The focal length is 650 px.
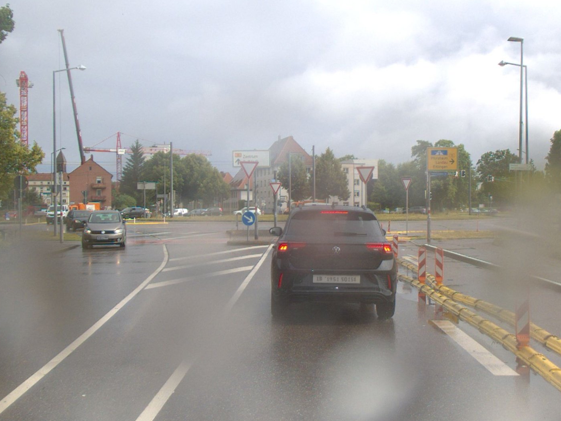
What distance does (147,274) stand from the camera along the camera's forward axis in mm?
15900

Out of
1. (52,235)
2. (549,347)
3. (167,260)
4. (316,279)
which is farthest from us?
(52,235)

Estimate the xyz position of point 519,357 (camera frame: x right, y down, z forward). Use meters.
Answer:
(2.56, 1.50, 6.79)

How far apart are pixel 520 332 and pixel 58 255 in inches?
831

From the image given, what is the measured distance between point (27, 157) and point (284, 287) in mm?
38138

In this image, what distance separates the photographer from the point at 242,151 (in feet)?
103

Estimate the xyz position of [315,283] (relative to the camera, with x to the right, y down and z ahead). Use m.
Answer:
(0.46, 0.91, 8.51)

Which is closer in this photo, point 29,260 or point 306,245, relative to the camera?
point 306,245

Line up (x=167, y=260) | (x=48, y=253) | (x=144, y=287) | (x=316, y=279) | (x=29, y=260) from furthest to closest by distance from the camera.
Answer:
(x=48, y=253)
(x=29, y=260)
(x=167, y=260)
(x=144, y=287)
(x=316, y=279)

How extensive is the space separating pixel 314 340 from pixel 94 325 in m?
2.96

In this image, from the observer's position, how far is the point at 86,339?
26.2 ft

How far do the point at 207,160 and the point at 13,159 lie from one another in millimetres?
23323

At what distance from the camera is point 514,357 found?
680 centimetres

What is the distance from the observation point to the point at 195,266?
17.6 meters

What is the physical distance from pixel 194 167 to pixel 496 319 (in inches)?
948

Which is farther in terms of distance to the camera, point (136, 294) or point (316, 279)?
point (136, 294)

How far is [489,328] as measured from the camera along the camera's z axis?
701 cm

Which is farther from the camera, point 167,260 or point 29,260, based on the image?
point 29,260

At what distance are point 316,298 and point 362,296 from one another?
61cm

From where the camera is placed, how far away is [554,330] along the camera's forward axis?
7060 mm

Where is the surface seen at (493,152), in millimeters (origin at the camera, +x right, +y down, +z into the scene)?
(10270, -2678, 30628)

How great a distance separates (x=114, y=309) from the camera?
33.5ft

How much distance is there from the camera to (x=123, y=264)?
28788 millimetres
